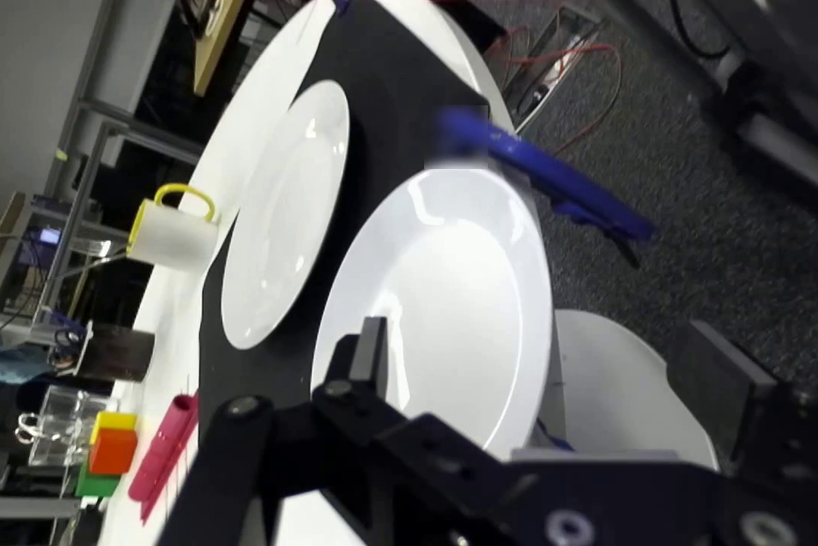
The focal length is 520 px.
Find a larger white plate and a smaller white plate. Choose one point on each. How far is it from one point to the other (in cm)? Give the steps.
Larger white plate: pixel (444, 264), depth: about 27.9 cm
Smaller white plate: pixel (290, 196), depth: about 47.8 cm
Difference in the image plane: about 15.0 cm
Depth difference = 47.8 - 27.9 = 19.9 cm
Straight-line distance = sqrt(difference in the image plane^2 + depth difference^2) = sqrt(15.0^2 + 19.9^2) = 24.9 cm
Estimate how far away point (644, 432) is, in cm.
88.1
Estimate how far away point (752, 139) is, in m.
0.832
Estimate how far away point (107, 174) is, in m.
3.427
